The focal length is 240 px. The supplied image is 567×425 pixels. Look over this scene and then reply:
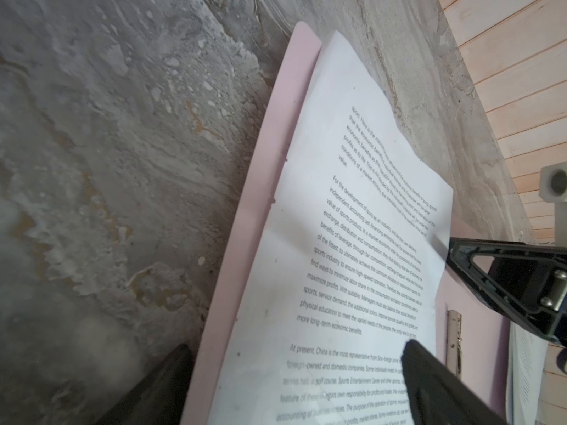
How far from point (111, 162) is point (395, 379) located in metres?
0.202

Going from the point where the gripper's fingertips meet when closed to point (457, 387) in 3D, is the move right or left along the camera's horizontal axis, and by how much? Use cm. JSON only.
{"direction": "right", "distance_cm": 4.5}

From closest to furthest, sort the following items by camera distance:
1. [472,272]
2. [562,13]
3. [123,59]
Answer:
1. [123,59]
2. [472,272]
3. [562,13]

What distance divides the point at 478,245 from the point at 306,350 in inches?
6.74

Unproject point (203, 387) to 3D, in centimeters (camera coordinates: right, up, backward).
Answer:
(-2.9, -6.0, -8.8)

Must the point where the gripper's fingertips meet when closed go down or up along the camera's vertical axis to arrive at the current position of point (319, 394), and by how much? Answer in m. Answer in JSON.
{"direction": "down", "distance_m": 0.032}

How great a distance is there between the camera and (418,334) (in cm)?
18.8

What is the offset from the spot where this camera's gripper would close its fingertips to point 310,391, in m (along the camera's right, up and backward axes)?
(0.008, -0.028, -0.021)

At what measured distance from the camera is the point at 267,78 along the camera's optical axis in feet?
0.453

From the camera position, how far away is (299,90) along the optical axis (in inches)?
4.97

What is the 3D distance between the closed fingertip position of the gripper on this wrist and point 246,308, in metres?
0.026

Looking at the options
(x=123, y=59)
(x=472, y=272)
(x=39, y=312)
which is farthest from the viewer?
(x=472, y=272)

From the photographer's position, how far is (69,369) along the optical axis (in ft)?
0.262

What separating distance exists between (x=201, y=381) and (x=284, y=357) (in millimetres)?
36

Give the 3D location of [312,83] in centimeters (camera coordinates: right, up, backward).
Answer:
(1.6, 6.4, -12.8)

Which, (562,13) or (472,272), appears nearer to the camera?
(472,272)

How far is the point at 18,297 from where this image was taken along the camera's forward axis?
0.249 feet

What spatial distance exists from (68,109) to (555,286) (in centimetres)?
29.6

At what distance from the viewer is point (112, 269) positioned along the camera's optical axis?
0.293 feet

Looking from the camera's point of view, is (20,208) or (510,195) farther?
(510,195)

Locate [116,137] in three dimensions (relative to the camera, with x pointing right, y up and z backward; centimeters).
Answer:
(-6.3, 2.7, -9.5)

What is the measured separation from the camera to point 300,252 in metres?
0.116

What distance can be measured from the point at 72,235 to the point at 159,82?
0.065 metres

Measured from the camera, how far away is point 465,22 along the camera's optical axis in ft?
1.183

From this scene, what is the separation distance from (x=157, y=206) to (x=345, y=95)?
4.57 inches

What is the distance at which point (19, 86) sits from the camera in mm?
82

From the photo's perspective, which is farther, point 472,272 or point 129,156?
point 472,272
